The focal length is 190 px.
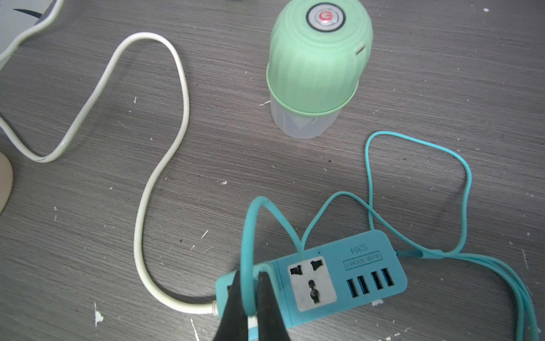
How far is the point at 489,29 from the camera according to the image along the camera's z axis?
0.27 m

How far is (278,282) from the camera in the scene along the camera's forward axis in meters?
0.16

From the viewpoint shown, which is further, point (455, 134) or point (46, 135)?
point (46, 135)

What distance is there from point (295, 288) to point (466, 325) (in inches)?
6.36

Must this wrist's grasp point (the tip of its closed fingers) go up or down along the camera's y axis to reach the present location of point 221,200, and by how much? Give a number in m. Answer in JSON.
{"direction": "up", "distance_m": 0.020}

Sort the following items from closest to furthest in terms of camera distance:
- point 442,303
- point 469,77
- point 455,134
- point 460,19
1. point 442,303
2. point 455,134
3. point 469,77
4. point 460,19

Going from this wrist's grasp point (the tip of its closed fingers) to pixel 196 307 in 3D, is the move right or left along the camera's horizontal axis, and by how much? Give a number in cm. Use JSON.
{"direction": "left", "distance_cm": 6.4}

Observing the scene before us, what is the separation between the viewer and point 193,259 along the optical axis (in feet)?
0.67

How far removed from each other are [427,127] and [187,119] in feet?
0.98

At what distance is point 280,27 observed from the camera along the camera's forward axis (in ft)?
0.48

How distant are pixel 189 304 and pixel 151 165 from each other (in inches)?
6.02

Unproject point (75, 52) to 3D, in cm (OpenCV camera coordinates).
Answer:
(-29.6, -17.7, 30.2)

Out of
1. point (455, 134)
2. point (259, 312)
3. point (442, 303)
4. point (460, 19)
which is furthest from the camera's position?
point (460, 19)

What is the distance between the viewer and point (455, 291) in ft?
0.59

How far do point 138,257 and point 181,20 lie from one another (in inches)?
13.02

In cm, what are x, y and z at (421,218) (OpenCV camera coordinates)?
(16.8, 4.5, 20.1)

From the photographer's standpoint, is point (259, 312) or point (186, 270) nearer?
point (259, 312)

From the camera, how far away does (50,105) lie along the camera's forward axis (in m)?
0.27

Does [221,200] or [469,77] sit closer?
[221,200]

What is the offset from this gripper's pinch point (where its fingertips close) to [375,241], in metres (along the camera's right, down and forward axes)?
(0.100, 0.007, 0.075)

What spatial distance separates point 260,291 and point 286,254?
0.13 meters

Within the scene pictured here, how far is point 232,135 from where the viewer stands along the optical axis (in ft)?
0.80

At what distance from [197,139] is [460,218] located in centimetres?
30.5

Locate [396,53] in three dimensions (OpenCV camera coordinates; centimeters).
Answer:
(18.6, -15.4, 26.5)

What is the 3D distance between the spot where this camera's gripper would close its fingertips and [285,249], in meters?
0.11

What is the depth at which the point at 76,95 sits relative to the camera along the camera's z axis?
0.28m

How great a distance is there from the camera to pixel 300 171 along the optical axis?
22.4cm
